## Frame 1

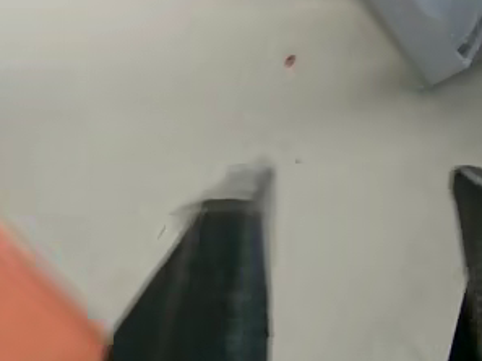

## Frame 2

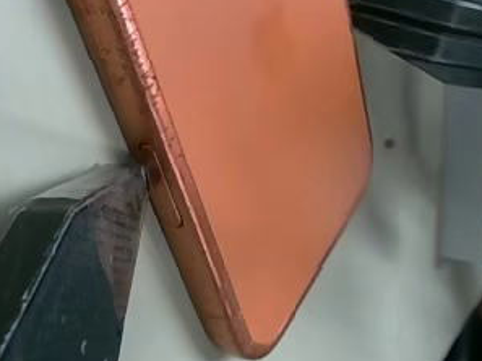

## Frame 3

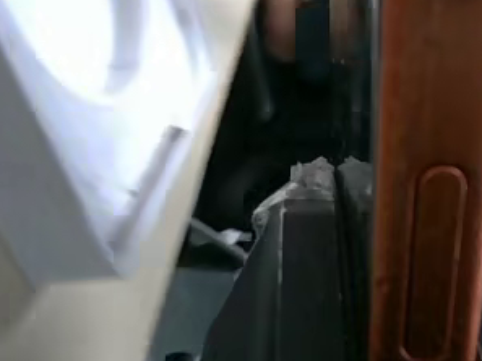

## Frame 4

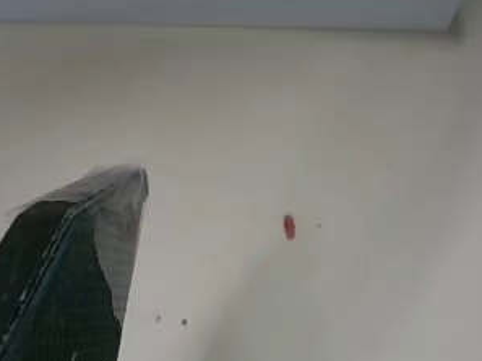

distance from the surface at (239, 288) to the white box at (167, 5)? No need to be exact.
Approx. 10 cm.

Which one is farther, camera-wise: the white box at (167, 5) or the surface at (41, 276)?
The white box at (167, 5).

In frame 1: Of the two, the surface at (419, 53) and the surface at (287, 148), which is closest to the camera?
The surface at (287, 148).

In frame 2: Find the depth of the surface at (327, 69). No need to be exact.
Approx. 14 cm.

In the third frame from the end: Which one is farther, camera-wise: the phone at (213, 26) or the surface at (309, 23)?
The surface at (309, 23).

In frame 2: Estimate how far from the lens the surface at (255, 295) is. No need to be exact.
Approx. 12 cm.

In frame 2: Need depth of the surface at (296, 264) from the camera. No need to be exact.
Approx. 14 cm.

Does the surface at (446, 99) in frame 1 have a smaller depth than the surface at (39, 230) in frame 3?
No.

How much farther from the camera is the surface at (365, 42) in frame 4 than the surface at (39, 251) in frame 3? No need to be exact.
7 cm.

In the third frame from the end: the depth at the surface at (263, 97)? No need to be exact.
Approx. 12 cm.

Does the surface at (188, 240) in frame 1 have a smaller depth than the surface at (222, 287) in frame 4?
Yes.

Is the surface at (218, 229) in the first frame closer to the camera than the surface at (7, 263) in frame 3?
Yes.

